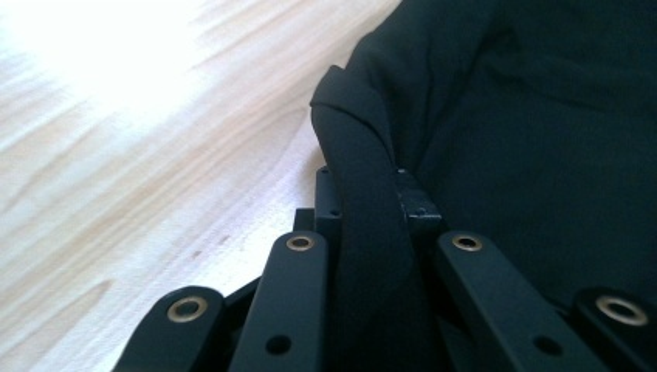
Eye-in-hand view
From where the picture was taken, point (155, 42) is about 156 mm away.
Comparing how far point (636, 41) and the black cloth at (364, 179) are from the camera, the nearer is the black cloth at (364, 179).
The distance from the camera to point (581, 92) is 170 mm.
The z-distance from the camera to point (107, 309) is 109 mm.
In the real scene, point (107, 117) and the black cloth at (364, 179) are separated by 114 mm, point to point.
